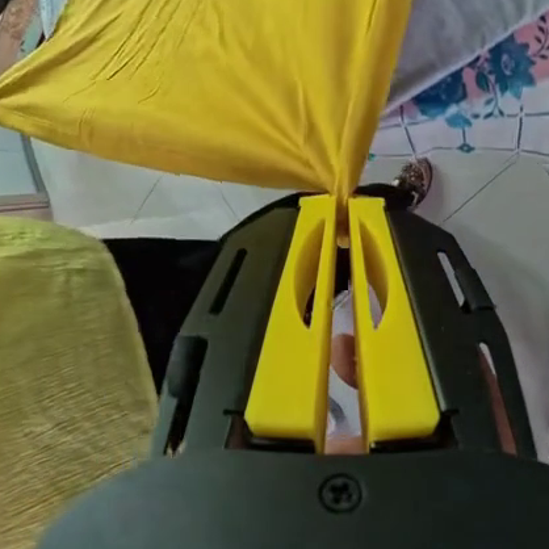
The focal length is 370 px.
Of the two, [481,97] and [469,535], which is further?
[481,97]

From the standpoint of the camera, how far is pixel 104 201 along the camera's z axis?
2064 millimetres

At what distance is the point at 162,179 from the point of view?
168.9 centimetres

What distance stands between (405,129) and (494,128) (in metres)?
0.071

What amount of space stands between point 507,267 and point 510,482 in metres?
1.156

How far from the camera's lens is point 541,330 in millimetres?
952

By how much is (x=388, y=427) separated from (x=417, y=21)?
0.276m

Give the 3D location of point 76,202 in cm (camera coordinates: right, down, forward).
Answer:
(-134.1, -42.5, 228.5)

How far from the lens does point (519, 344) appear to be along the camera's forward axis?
1002 mm

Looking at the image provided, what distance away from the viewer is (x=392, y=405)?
0.212ft

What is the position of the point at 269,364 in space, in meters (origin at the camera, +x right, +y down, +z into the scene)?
(-0.001, 0.018, 0.074)

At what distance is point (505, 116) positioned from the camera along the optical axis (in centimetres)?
20.9

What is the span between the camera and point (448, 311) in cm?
7.5

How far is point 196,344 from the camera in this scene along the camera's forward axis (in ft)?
0.265

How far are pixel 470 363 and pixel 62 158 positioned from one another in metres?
2.846

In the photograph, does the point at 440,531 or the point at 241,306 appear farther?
the point at 241,306

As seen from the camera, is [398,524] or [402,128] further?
[402,128]

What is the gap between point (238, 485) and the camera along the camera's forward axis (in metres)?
0.053

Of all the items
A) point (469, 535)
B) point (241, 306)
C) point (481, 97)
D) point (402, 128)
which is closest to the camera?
point (469, 535)

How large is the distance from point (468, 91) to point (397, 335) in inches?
8.94

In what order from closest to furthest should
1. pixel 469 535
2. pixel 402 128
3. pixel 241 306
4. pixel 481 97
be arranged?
pixel 469 535, pixel 241 306, pixel 481 97, pixel 402 128

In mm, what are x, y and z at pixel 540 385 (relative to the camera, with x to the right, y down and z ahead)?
(851, 408, 985)

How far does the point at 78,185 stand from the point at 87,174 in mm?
164
